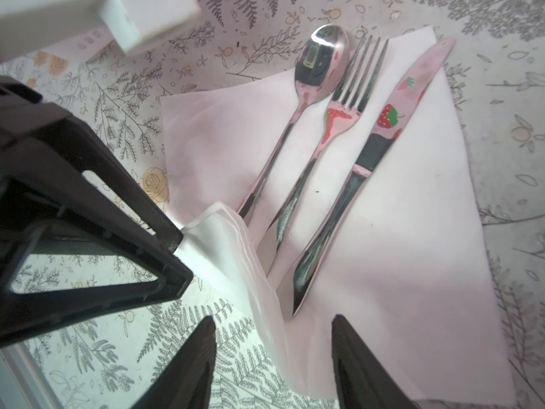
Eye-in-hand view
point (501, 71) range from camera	127 millimetres
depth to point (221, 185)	172 millimetres
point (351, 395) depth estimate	78 millimetres
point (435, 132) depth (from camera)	133 millimetres
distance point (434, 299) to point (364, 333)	41 millimetres
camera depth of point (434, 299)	121 millimetres
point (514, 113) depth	123 millimetres
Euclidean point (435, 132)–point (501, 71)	47 millimetres
